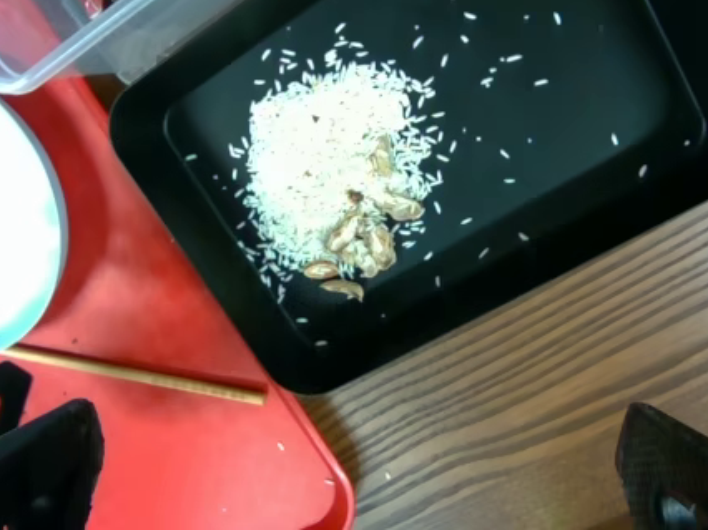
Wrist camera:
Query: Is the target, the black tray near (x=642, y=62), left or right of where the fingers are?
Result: Right
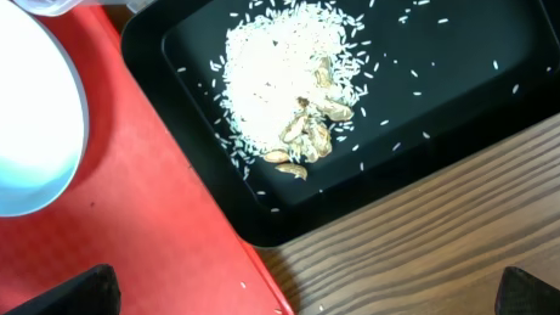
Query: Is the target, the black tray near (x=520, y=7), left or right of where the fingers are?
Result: Right
